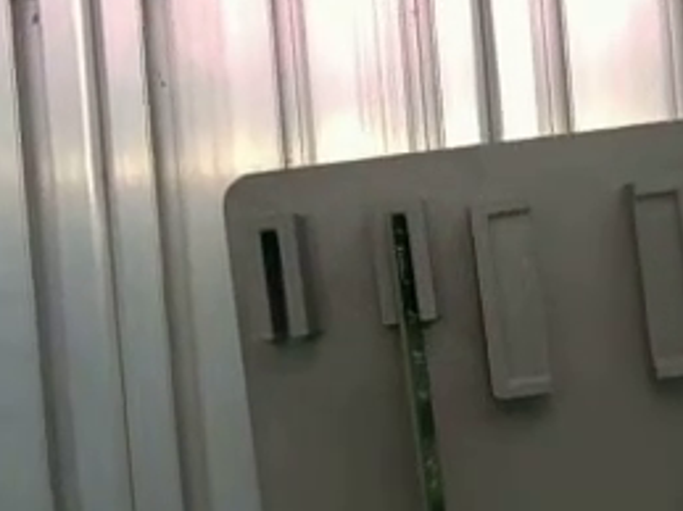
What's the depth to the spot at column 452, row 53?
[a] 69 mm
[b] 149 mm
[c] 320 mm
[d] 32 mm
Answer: c
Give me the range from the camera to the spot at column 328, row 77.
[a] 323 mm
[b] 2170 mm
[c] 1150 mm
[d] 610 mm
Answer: a
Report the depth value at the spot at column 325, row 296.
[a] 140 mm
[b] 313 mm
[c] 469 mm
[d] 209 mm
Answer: b
